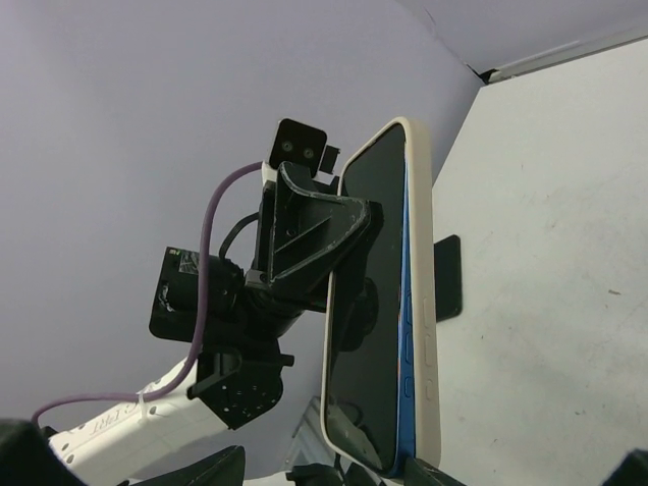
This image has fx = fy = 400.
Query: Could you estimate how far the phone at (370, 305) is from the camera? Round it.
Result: Somewhere near 17 centimetres.
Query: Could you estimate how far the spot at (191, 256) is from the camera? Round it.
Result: Somewhere near 31 centimetres.
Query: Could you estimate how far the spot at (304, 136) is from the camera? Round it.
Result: Somewhere near 31 centimetres.
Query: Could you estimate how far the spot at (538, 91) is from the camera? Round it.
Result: Somewhere near 60 centimetres.
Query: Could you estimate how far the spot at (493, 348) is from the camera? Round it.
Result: Somewhere near 48 centimetres.
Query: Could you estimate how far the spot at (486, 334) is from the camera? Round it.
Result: Somewhere near 49 centimetres.
